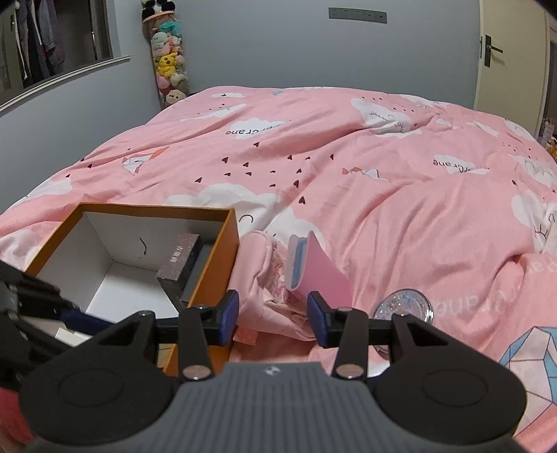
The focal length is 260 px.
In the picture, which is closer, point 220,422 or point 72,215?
point 220,422

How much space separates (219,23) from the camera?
1.507 metres

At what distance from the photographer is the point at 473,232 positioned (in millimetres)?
245

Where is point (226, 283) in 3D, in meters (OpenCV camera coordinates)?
(-0.042, 0.043, 0.225)

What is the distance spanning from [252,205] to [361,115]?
1.466 ft

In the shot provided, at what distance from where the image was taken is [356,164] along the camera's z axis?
0.486 m

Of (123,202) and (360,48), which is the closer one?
(123,202)

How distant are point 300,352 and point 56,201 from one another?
50.3 cm

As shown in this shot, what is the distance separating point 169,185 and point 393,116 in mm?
640

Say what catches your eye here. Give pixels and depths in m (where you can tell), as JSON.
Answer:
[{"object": "pink patterned duvet", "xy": [382, 181], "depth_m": 0.382}, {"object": "glittery clear disc", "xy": [405, 307]}, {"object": "pink card pack", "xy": [313, 268], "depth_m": 0.233}, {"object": "door", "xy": [508, 56]}, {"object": "orange box", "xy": [222, 265], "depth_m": 0.215}]

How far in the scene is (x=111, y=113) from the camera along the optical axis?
4.708 ft

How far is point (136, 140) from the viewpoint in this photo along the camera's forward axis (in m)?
0.625

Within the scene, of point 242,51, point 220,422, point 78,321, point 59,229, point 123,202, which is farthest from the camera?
point 242,51

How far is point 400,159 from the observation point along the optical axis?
0.526 metres

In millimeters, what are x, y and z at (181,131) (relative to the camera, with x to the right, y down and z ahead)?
(-257, -284, 645)

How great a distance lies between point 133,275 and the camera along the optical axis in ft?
1.060

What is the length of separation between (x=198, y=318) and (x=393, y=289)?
0.242 m

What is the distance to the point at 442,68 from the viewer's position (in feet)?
4.405
